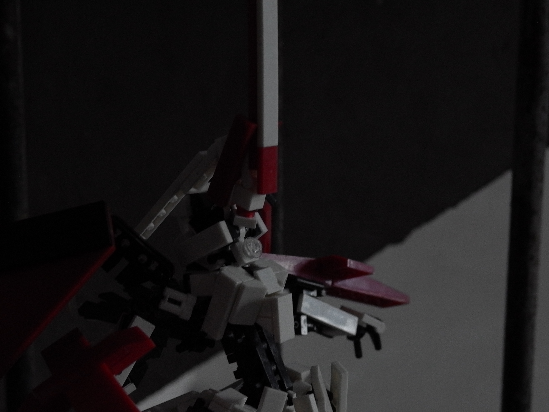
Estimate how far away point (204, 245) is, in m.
0.444
